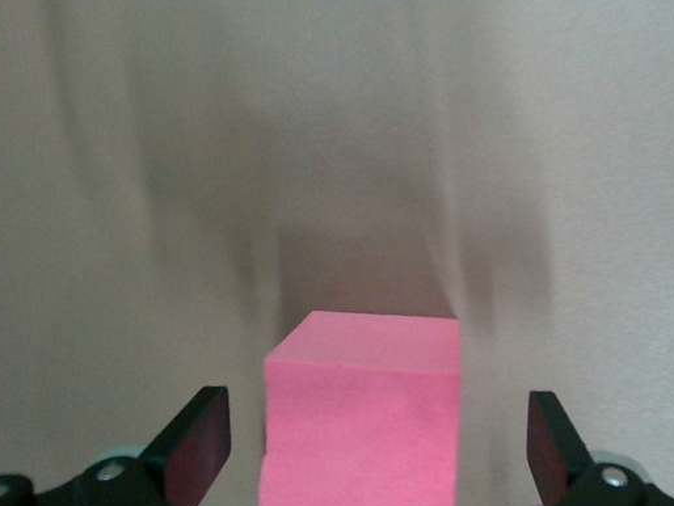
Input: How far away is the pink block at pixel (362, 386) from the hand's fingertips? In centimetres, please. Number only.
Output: 2.9
